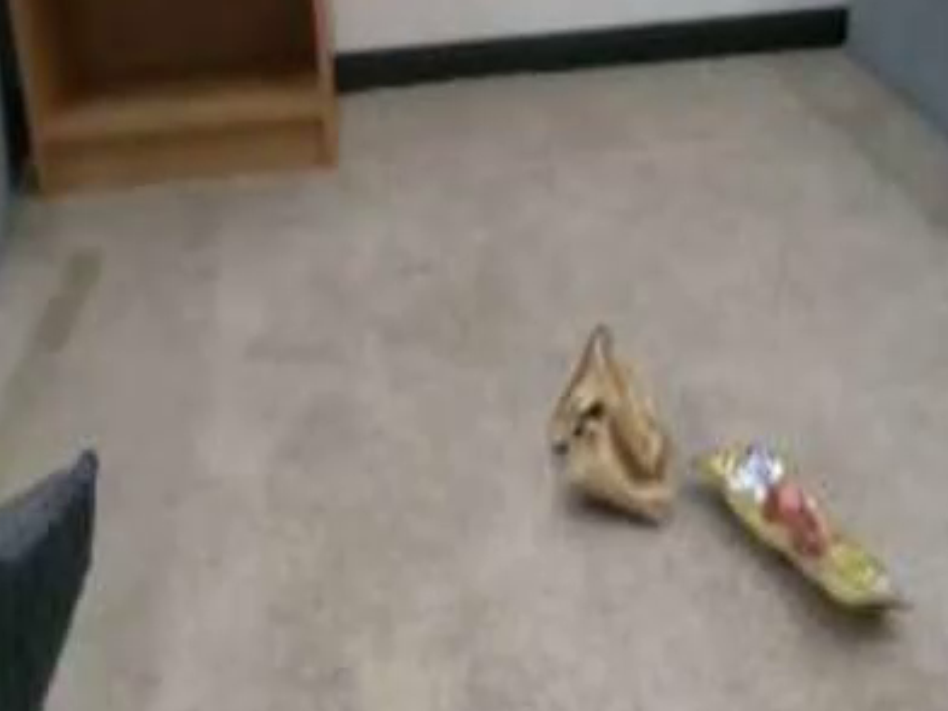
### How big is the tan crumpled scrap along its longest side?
13.2 centimetres

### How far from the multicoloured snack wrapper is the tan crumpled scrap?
16.1 centimetres

